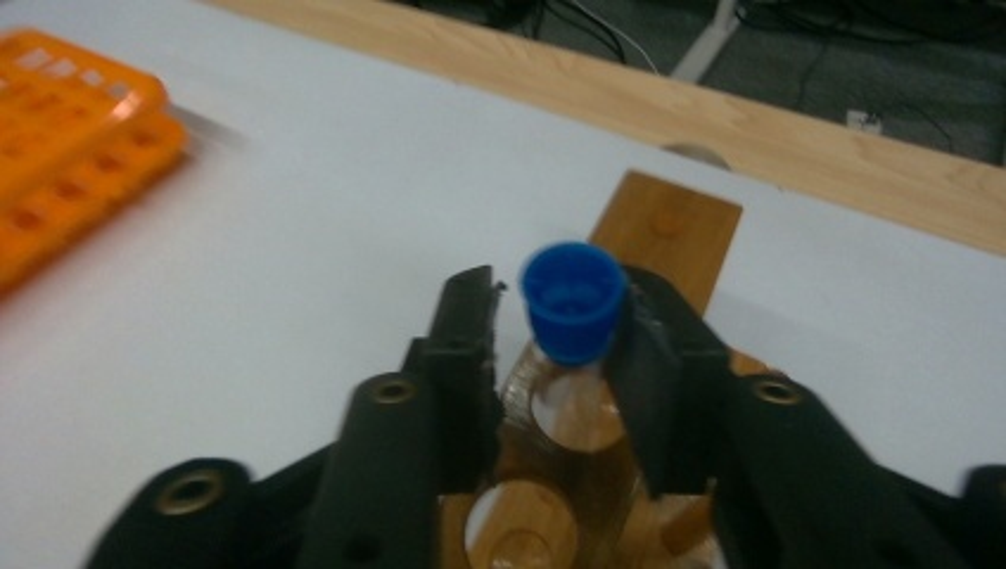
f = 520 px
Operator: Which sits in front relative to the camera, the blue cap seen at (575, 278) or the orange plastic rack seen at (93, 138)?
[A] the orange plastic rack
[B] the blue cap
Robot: B
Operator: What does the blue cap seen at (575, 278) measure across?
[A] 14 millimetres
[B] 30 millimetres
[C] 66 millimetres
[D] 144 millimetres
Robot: A
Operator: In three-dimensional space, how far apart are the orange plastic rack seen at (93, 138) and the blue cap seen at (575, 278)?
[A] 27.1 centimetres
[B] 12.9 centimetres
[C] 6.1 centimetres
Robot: A
